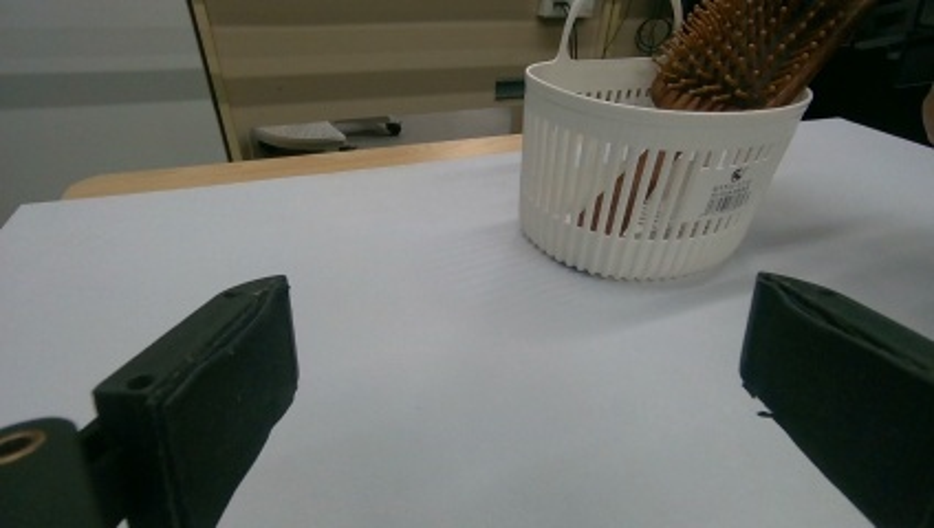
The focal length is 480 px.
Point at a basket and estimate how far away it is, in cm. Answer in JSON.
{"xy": [646, 179], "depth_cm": 23.7}
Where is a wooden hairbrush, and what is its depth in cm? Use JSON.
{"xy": [750, 49], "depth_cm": 27.0}
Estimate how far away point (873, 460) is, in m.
0.068
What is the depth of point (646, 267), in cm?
26.8
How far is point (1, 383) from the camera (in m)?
0.202
